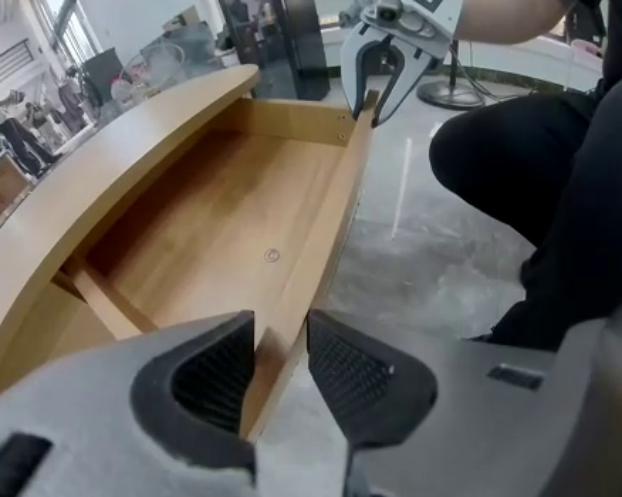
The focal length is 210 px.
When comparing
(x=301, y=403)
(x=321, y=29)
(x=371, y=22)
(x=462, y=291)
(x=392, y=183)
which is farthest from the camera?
(x=321, y=29)

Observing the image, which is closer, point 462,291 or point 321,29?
point 462,291

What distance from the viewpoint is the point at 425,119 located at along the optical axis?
0.886 m

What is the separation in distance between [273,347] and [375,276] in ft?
1.590

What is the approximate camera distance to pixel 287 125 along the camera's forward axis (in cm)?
30.9

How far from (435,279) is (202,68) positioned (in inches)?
89.69

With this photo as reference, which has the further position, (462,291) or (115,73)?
(115,73)

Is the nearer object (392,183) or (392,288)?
(392,288)

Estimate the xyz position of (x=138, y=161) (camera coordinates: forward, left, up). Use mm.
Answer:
(148, 160, 76)

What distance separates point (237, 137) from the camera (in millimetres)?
332

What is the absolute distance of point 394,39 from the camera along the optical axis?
0.161m

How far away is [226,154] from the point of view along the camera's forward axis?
30.9cm

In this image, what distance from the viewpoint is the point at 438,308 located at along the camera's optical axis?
0.485 metres

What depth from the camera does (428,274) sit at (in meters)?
0.531

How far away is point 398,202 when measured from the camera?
66.6cm

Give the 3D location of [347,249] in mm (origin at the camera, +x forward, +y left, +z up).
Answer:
(609, -102, -3)

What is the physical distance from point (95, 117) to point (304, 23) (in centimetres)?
233.9

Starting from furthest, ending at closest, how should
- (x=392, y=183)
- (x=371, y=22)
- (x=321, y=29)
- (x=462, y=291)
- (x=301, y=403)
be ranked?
(x=321, y=29) > (x=392, y=183) > (x=462, y=291) > (x=301, y=403) > (x=371, y=22)

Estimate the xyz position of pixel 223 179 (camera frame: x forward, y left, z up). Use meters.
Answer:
(0.278, 0.125, 0.098)

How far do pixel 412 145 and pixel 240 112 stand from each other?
768 mm

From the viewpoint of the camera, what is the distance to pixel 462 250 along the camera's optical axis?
0.544 m

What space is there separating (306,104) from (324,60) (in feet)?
4.136

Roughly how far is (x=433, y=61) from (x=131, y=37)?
363.8cm
